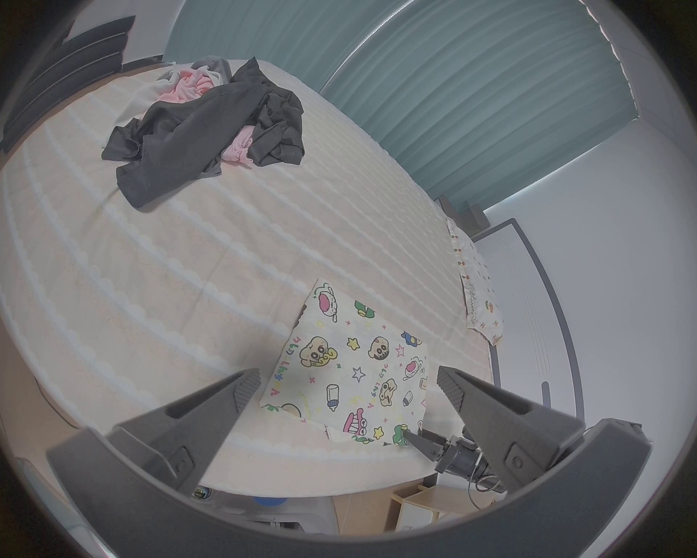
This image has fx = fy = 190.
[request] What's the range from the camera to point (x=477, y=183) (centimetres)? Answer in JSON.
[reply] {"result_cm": 133}
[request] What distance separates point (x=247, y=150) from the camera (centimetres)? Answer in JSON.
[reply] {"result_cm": 30}
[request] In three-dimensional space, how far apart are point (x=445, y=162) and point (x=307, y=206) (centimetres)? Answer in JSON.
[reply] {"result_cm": 146}
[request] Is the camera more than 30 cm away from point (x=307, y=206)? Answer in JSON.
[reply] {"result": true}
